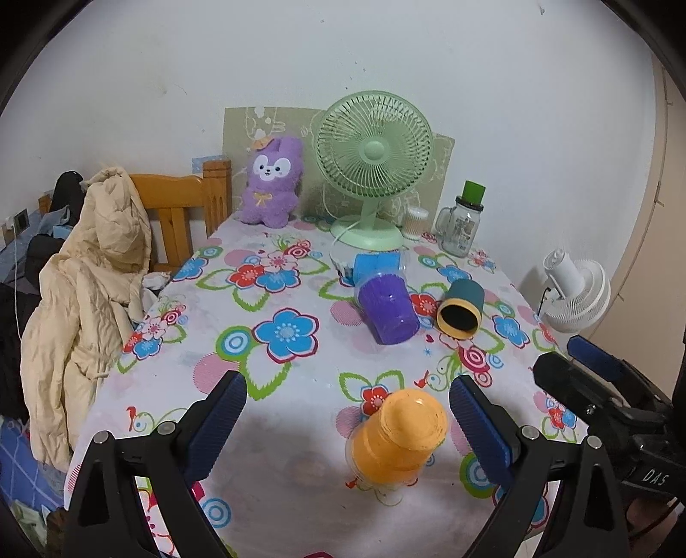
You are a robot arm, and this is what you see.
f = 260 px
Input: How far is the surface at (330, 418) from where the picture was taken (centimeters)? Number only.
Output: 24.6
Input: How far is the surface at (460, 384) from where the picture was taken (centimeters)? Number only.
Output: 10.5
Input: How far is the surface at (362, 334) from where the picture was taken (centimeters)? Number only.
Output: 35.0
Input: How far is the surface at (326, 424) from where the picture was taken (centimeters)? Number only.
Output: 24.0
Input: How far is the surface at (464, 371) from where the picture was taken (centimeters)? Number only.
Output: 31.8
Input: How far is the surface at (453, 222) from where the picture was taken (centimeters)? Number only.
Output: 58.4
